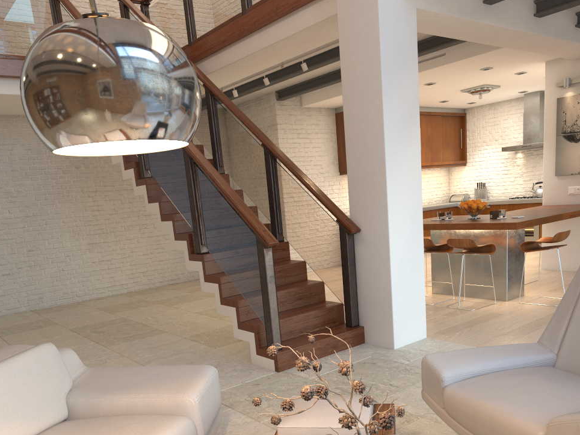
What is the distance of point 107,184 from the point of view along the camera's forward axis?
8839 millimetres

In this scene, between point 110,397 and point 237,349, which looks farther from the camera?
point 237,349

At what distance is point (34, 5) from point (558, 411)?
7.29 meters

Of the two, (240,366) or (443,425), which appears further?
(240,366)

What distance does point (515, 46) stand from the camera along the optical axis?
6.20 meters

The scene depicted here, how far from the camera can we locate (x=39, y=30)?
7.00 meters

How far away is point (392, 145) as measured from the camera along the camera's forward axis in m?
4.40

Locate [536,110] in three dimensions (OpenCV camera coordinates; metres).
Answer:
(4.51, -1.91, 10.10)

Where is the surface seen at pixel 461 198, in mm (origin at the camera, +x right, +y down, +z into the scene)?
(3667, -378, 11502)

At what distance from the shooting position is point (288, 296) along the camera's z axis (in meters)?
4.78

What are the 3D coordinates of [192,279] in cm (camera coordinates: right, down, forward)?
(-182, 114, 971)

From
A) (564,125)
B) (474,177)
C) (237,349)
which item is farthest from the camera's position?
(474,177)

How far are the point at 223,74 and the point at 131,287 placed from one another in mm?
4112

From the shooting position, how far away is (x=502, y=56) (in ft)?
22.9

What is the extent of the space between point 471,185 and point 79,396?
10418mm

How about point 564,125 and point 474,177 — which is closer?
point 564,125

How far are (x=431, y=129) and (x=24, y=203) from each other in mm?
7528

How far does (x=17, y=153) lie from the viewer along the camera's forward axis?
805 cm

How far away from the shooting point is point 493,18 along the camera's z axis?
527cm

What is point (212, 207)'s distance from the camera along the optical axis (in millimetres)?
4692

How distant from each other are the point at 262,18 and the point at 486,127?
7016 mm

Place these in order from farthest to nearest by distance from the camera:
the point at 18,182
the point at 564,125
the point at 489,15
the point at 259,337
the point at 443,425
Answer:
the point at 18,182
the point at 564,125
the point at 489,15
the point at 259,337
the point at 443,425

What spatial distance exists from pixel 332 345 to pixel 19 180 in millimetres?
5900
